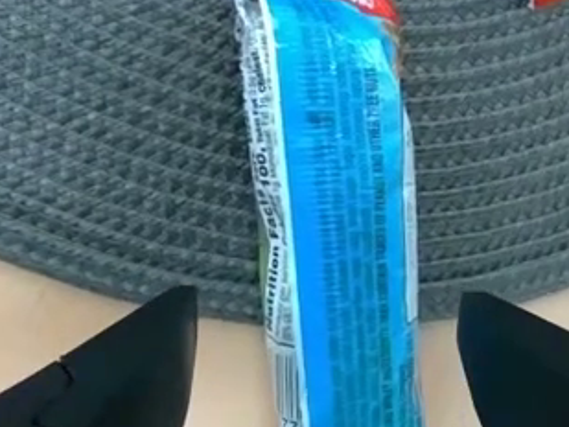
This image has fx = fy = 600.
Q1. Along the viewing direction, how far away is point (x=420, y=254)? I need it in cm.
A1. I'd estimate 14.3 cm.

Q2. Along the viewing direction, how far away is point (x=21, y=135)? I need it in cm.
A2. I'd estimate 12.4 cm.

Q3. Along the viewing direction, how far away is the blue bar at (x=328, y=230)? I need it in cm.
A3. I'd estimate 11.7 cm.

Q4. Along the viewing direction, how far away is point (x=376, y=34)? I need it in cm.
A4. I'd estimate 11.8 cm.

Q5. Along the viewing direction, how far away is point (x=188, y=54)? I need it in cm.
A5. I'd estimate 12.9 cm.

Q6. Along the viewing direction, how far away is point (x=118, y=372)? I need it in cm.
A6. I'd estimate 7.2 cm.

